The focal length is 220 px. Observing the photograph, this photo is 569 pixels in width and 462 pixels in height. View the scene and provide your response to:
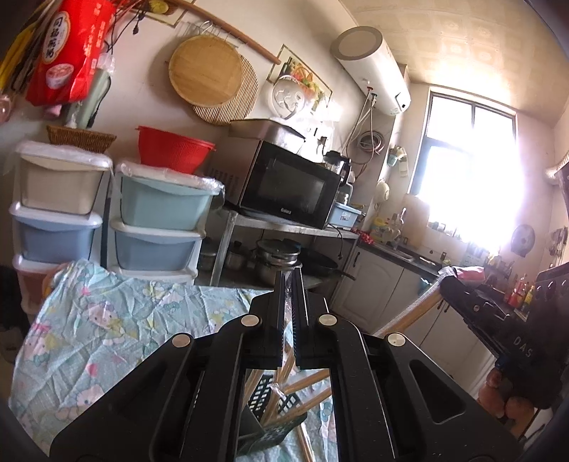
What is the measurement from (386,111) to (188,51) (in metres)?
1.710

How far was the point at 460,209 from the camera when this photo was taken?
5.254 ft

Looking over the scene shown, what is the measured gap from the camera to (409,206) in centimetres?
183.6

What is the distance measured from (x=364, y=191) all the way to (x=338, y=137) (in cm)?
53.5

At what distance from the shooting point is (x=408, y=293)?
4.347ft

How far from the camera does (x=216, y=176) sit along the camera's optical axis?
2.913 ft

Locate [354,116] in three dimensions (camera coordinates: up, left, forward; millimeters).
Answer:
(979, -623, 1708)

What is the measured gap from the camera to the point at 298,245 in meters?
1.358

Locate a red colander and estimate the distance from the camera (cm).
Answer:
(170, 151), 55.5 cm

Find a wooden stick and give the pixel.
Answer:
[286, 366]

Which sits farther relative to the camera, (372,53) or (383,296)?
(383,296)

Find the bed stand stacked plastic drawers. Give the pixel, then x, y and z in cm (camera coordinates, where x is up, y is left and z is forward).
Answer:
(153, 227), at (-0.2, 38.7, 57.0)

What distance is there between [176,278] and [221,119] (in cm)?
71.8

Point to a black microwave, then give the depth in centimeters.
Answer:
[288,185], 82.0 centimeters

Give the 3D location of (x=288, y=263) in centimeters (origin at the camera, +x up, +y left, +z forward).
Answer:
(-17.9, -2.1, 106.5)

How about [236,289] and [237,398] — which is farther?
[236,289]

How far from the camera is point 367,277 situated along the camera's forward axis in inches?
60.69

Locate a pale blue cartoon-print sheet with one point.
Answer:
(106, 330)

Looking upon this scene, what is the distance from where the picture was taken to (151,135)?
1.725ft

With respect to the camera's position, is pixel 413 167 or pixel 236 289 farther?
pixel 413 167

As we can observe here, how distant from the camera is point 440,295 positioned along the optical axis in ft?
0.451

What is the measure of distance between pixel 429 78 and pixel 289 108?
1.925 meters
